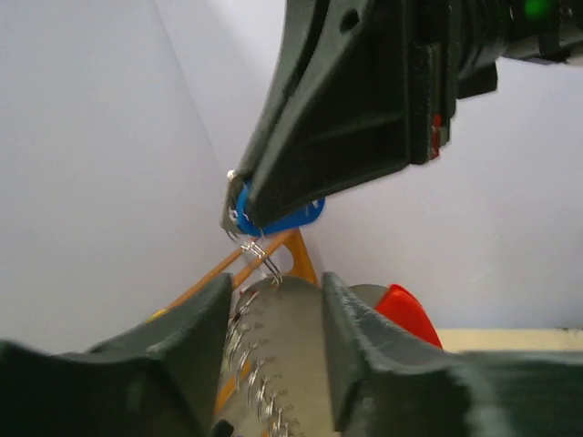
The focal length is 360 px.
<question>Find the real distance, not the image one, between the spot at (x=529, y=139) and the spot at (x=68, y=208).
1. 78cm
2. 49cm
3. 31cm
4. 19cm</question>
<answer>1</answer>
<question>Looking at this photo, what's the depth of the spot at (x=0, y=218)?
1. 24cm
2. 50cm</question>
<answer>2</answer>
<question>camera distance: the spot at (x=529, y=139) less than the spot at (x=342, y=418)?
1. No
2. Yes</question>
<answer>1</answer>
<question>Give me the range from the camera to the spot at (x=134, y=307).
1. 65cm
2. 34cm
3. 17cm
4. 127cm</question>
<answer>1</answer>
